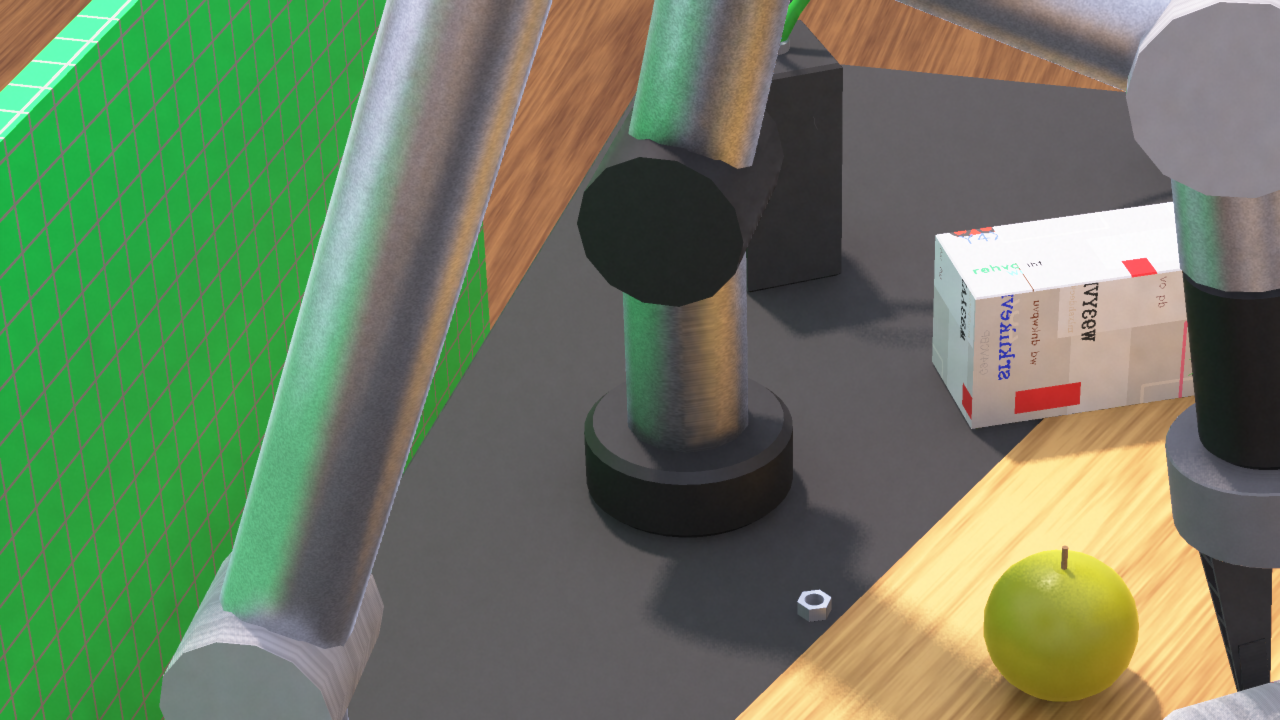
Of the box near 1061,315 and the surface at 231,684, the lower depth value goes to the surface at 231,684.
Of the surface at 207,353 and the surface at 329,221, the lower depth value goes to the surface at 329,221.
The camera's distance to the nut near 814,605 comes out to 1.27m.
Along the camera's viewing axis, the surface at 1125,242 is 1.38m out.
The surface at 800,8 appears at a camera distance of 1.45m.
